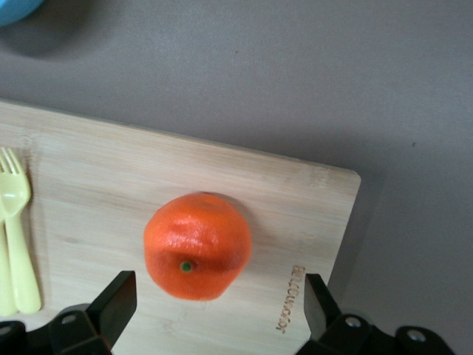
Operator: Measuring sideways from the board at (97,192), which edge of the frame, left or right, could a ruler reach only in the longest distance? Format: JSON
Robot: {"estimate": "right"}
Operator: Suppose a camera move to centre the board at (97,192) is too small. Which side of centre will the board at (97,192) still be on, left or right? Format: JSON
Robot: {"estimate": "left"}
